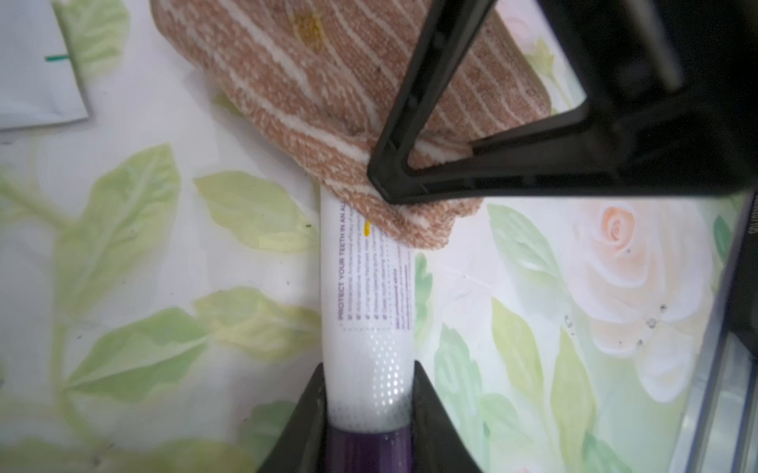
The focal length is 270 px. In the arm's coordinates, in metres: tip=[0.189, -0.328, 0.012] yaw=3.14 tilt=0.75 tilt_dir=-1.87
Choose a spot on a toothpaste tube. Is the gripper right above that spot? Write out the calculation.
Toothpaste tube: pixel (365, 295)
Where the gripper would land: (373, 380)
Gap right in the image ≈ -0.007 m
Gap up in the image ≈ 0.028 m
Image right, in the arm's axes = (cos(yaw), sin(yaw)) = (cos(3.14), sin(3.14)) = (-1.000, 0.002)
Image up, in the arm's axes = (-sin(yaw), cos(yaw)) = (-0.002, -1.000)
Move = gap right × image right + gap up × image up = -0.007 × (-1.000, 0.002) + 0.028 × (-0.002, -1.000) = (0.007, -0.028) m
Goal = tip + move = (0.189, -0.328) + (0.007, -0.028) = (0.196, -0.356) m
Length of the move = √(0.007² + (-0.028)²) = 0.029 m
Lined up (within 0.02 m)? 0.029 ≥ 0.02, so no
